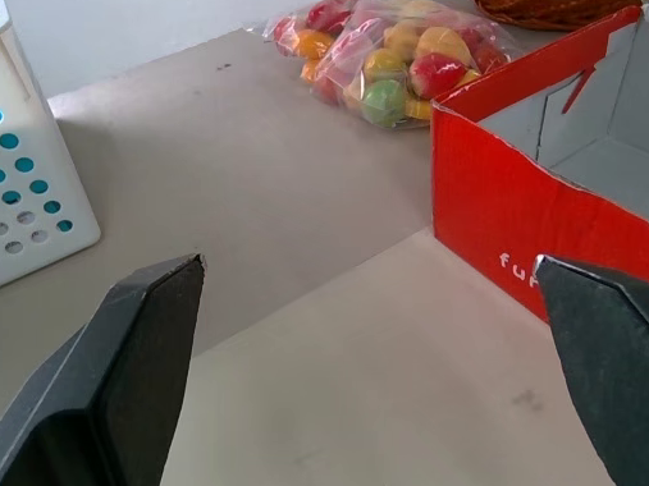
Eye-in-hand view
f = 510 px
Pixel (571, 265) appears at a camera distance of 0.093m.
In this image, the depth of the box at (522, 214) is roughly 0.202m.
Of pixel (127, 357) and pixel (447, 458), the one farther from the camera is pixel (447, 458).
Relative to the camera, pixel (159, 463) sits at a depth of 0.077m.
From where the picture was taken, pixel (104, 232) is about 0.325m away.
